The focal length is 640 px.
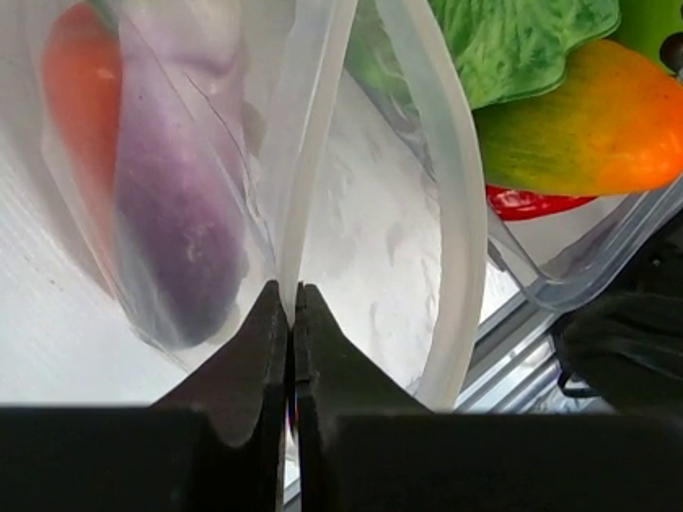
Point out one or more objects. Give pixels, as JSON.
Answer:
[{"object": "zipper", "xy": [326, 28]}]

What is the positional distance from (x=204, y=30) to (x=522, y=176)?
169 millimetres

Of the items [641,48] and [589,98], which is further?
[641,48]

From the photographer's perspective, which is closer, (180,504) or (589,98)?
(180,504)

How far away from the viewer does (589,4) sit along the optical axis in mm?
225

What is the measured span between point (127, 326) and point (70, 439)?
0.942ft

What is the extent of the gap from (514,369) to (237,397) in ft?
1.41

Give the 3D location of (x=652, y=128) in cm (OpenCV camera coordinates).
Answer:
(11.9, -4.9, 24.5)

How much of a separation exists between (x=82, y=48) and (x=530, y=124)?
0.17 meters

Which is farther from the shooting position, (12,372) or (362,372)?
(12,372)

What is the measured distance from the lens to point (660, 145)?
0.25 m

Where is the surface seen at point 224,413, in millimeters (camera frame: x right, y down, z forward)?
(-14, 19, 77)

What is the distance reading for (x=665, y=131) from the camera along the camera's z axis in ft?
0.81

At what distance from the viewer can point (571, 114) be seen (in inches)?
9.75

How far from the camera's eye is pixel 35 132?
0.25m

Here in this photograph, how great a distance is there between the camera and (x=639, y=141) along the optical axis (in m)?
0.25

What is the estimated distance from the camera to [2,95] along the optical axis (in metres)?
0.23

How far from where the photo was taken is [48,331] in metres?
0.28
